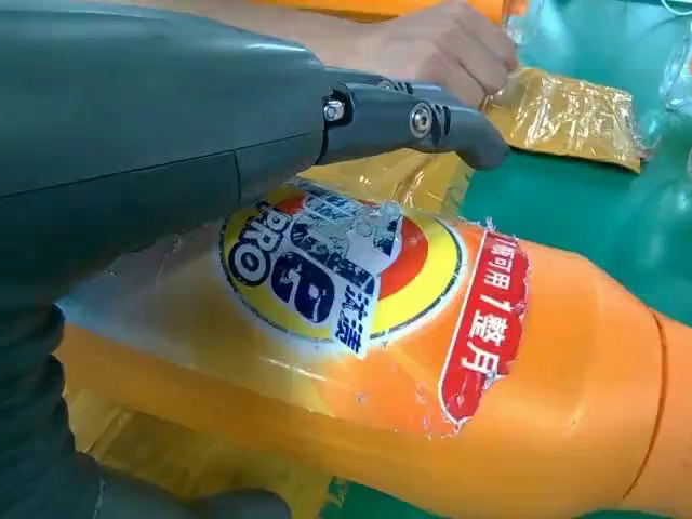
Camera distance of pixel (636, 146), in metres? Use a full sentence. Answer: In camera coordinates, pixel (636, 146) has a depth of 0.267 metres.
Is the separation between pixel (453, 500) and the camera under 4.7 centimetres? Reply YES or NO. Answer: NO
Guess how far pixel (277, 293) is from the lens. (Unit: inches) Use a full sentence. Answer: The range from the camera to pixel (277, 293) is 4.1 inches.
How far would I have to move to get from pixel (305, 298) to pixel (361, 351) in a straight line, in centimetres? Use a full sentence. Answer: The segment joining pixel (305, 298) and pixel (361, 351) has a length of 1.7 centimetres.
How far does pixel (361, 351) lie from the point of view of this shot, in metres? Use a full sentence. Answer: In camera coordinates, pixel (361, 351) has a depth of 0.098 metres.
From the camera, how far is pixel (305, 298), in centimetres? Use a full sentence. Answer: The camera is separated from pixel (305, 298) by 10.3 centimetres.
